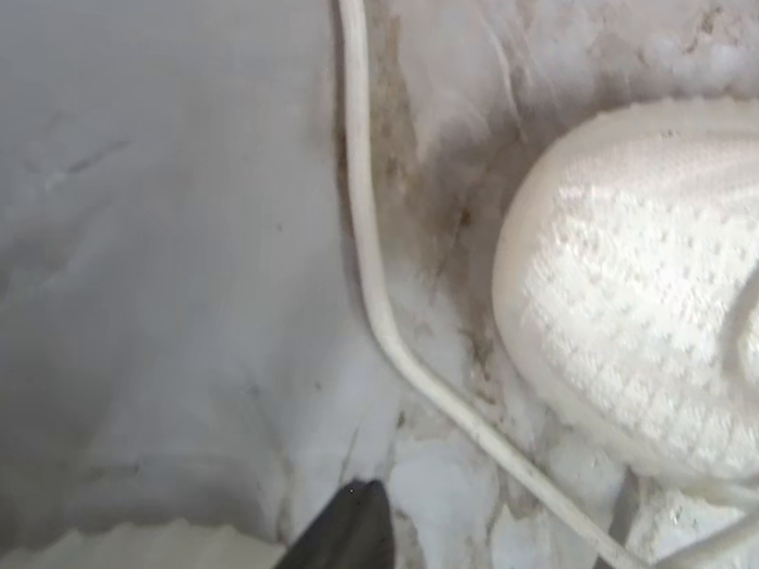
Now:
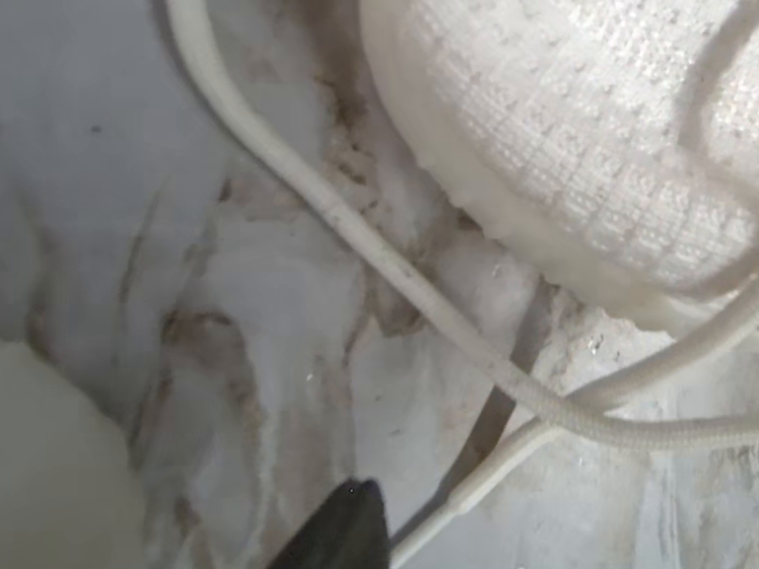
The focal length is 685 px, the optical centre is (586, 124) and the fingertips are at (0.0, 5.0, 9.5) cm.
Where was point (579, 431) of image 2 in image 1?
out of view
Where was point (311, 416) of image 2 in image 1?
out of view
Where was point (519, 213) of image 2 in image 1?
[610, 431]
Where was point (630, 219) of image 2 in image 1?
[690, 439]
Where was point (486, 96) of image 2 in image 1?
[583, 361]
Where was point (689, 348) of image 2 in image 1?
[747, 526]
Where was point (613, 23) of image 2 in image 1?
[667, 289]
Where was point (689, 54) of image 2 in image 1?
[724, 302]
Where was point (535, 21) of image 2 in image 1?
[612, 300]
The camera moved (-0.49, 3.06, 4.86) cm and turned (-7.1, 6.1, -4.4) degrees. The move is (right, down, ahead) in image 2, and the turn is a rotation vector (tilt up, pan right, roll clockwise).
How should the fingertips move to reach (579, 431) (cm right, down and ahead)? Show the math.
Match in image 1: out of view, so can't triangulate
Depth ≈ 12.3 cm
Right of the camera ≈ -0.1 cm
Down from the camera ≈ 5.2 cm
From the fingertips = (right, down, depth) - fingertips = (-0.1, 5.2, 12.3) - (0.0, 5.0, 9.5) = (-0.1, 0.2, 2.8) cm
If I closed now, would that point be between the fingertips? no
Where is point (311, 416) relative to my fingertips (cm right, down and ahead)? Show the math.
Match in image 1: out of view, so can't triangulate
Depth ≈ 12.2 cm
Right of the camera ≈ -4.9 cm
Down from the camera ≈ 4.9 cm
From the fingertips = (right, down, depth) - fingertips = (-4.9, 4.9, 12.2) - (0.0, 5.0, 9.5) = (-4.9, -0.1, 2.7) cm
If I closed now, would that point be between the fingertips? no
